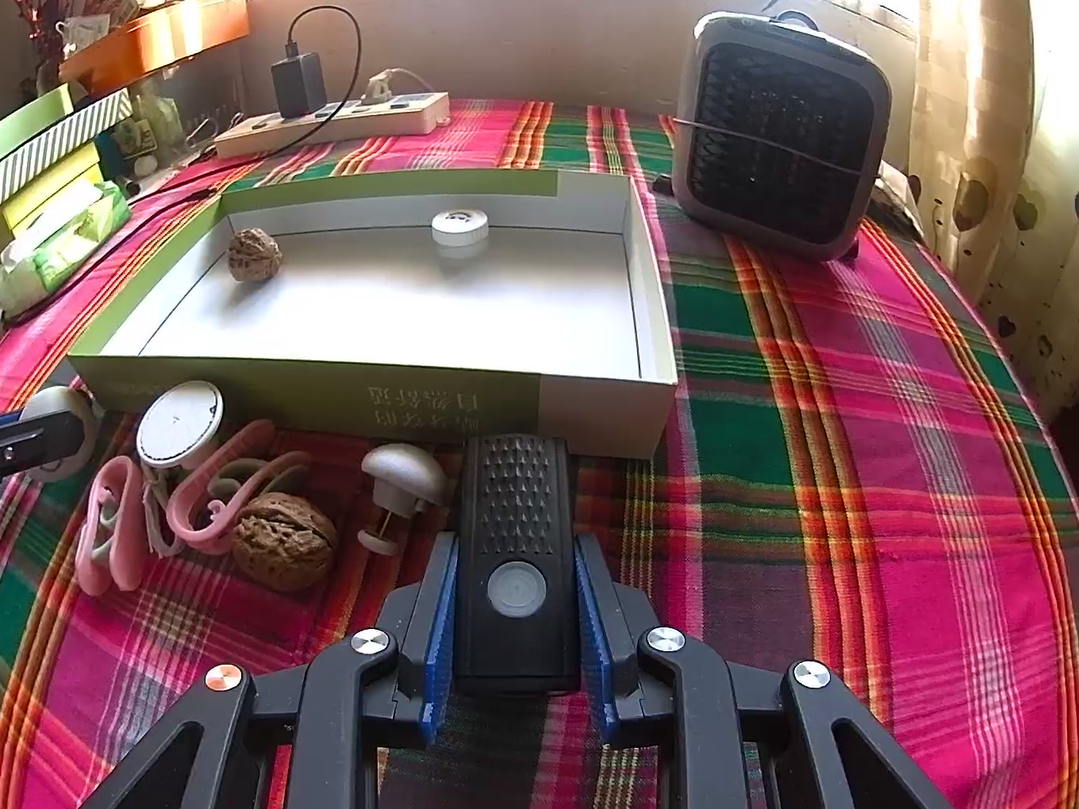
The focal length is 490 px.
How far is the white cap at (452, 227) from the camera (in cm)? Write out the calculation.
Physical size ≈ 2.6 cm
Opposite edges: (431, 229), (488, 226)
Size in pixels = √((488 − 431)² + (229 − 226)²) = 57 px
Depth = focal length × physical size / size in pixels = 490 × 2.6 / 57 = 22.4 cm
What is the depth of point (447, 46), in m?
0.46
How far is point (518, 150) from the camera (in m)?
0.34
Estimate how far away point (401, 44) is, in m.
0.46
